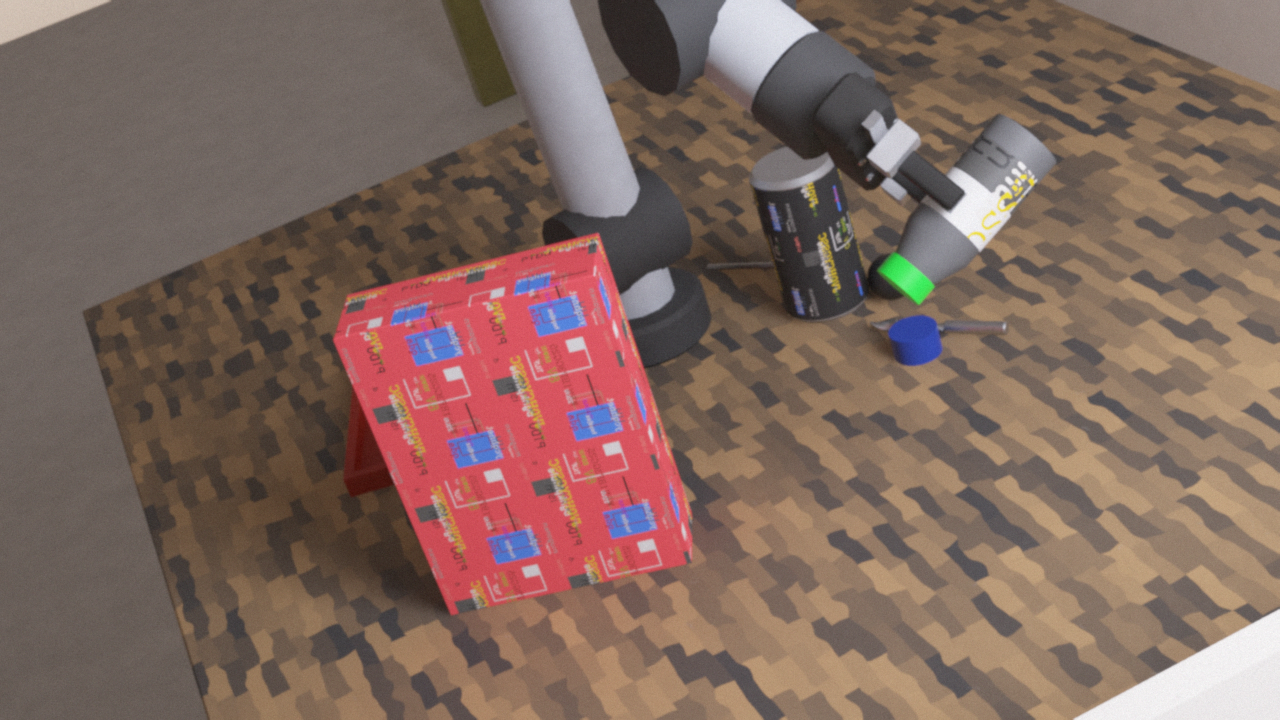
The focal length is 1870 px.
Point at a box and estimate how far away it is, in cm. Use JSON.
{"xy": [518, 425], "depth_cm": 115.3}
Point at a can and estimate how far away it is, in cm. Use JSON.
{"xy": [809, 235], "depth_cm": 137.1}
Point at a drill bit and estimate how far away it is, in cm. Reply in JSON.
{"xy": [957, 326], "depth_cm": 134.1}
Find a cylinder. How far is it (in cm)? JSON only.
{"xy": [915, 340], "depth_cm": 131.7}
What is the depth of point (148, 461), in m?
1.529
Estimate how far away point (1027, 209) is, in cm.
147.2
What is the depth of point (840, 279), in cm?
139.3
